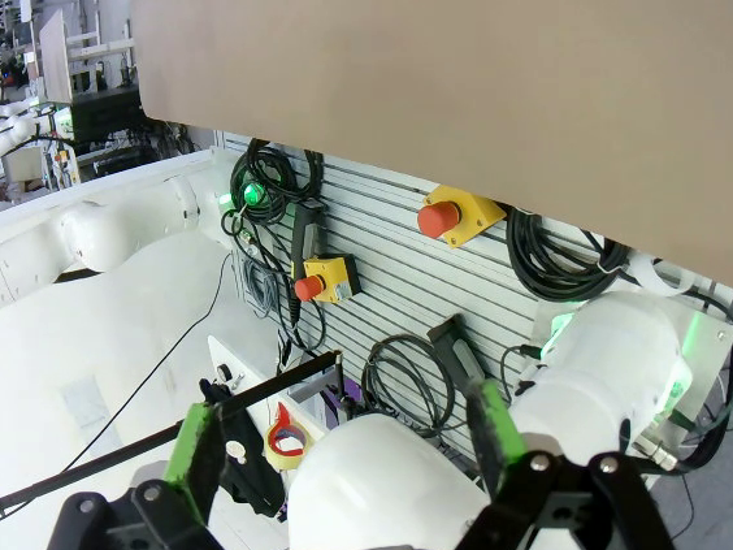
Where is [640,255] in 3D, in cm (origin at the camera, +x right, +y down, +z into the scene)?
(27.9, -2.0, 42.3)

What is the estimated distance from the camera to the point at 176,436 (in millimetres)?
576

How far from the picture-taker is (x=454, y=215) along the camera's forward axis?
53.1 centimetres

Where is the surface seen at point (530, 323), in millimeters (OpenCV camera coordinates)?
(214, 62, 585)

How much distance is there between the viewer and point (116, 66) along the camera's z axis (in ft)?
11.382

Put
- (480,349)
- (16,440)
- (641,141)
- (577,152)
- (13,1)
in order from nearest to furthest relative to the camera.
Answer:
(641,141), (577,152), (480,349), (16,440), (13,1)

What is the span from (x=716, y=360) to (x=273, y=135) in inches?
24.38

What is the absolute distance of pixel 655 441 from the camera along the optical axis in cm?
44.0

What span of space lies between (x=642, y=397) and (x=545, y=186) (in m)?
0.219

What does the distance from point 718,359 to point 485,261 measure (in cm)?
32.5

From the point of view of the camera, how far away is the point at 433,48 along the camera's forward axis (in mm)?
391

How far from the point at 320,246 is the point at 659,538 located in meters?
0.806

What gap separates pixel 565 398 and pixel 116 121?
9.789ft

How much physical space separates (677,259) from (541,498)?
0.963 ft

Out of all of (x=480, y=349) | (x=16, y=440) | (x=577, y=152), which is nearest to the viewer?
(x=577, y=152)

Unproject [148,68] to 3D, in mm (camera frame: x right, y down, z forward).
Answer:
(-455, -437, 851)

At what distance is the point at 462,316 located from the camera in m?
0.678

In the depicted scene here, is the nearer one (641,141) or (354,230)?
(641,141)

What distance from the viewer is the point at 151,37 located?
791 millimetres

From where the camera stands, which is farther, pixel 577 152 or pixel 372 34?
pixel 372 34

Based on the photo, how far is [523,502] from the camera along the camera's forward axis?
0.092 m

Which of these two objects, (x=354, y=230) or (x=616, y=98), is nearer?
(x=616, y=98)

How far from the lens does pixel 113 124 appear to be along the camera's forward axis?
100.11 inches
